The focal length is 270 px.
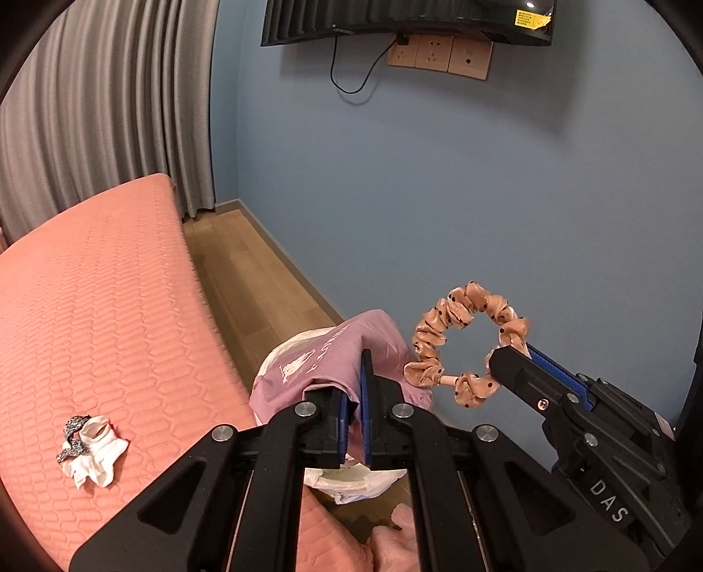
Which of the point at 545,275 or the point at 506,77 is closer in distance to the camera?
the point at 506,77

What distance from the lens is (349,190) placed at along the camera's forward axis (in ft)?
2.41

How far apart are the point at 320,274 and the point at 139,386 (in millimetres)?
812

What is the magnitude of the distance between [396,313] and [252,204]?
1.10m

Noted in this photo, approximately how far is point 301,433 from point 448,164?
533 mm

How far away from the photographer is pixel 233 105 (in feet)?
3.78

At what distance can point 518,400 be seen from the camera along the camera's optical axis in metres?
0.52

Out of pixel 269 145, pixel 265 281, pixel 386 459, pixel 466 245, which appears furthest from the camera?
pixel 265 281

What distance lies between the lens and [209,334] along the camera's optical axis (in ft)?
1.26

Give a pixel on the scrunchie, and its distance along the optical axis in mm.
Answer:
(466, 339), 611 mm

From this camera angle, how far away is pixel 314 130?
0.75 m

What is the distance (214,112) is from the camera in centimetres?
112.5

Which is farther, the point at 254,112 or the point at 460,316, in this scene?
the point at 254,112

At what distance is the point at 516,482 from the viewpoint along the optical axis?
1.77 inches

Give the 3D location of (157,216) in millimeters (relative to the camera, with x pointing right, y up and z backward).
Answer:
(-574, 203, -600)

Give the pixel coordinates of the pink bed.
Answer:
(101,299)

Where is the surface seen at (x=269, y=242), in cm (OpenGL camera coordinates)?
(-45.8, 23.5, -134.3)

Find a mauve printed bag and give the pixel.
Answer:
(321, 365)

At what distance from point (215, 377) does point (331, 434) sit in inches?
13.35

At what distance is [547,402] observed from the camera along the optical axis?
0.08 metres
